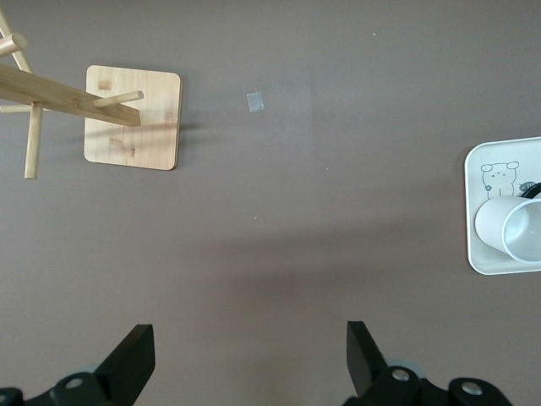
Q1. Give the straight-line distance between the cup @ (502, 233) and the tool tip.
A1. The gap is 45cm.

